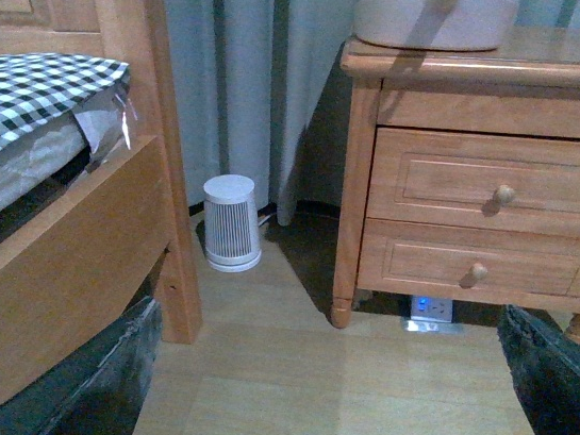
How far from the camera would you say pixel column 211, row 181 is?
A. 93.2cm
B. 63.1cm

A

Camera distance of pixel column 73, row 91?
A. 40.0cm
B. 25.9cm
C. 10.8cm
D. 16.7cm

A

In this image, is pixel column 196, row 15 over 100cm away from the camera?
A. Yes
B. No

B

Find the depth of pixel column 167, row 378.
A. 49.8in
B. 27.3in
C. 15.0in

B

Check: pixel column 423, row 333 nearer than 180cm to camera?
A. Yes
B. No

A

